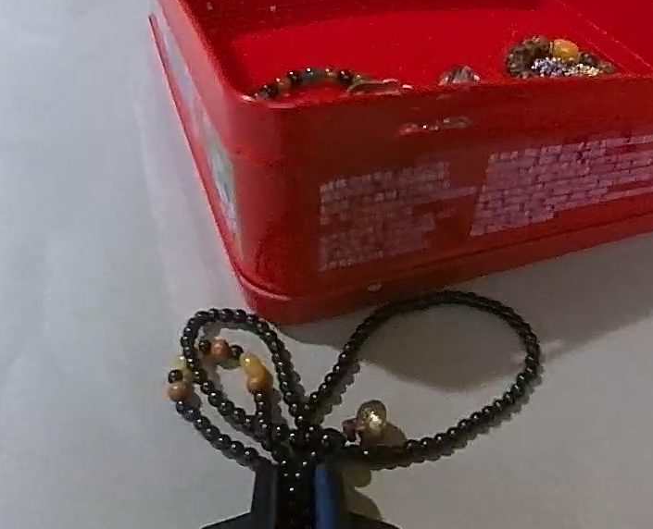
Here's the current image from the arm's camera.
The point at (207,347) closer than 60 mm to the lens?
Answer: No
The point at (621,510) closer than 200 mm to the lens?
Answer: Yes
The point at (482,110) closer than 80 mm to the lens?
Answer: No
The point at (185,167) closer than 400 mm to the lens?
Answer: Yes
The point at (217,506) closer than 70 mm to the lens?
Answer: No
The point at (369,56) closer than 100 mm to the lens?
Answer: No
